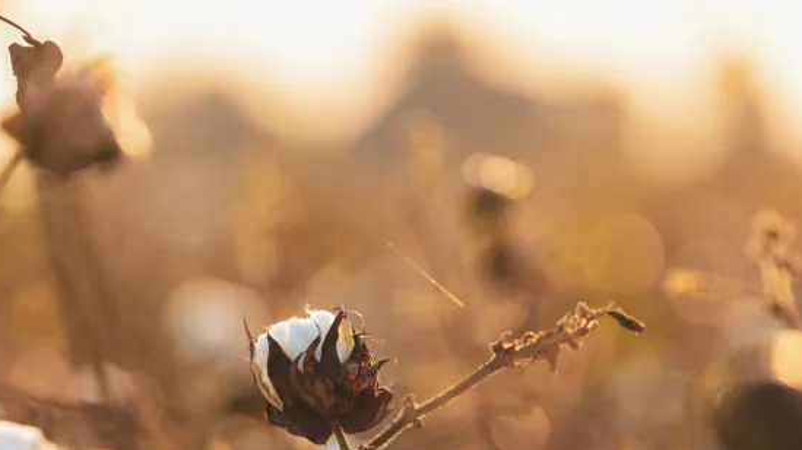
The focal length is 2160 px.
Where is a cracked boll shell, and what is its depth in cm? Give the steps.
Location: (319, 377)
Opposite edges: (250, 335), (382, 420)
Size in pixels = √((382 - 250)² + (420 - 335)²) = 157 px
Real size ≈ 4.7 cm
Depth = focal length · real size / size in pixels = 2160 · 4.7 / 157 = 64.7 cm
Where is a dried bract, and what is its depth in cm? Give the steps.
Location: (70, 113)
Opposite edges: (12, 69), (136, 155)
Size in pixels = √((136 - 12)² + (155 - 69)²) = 151 px
Real size ≈ 5.4 cm
Depth = focal length · real size / size in pixels = 2160 · 5.4 / 151 = 77.2 cm
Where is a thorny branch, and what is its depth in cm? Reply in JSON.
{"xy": [414, 417], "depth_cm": 62.6}
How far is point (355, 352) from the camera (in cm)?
65.4
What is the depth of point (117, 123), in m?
0.794
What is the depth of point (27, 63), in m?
0.703
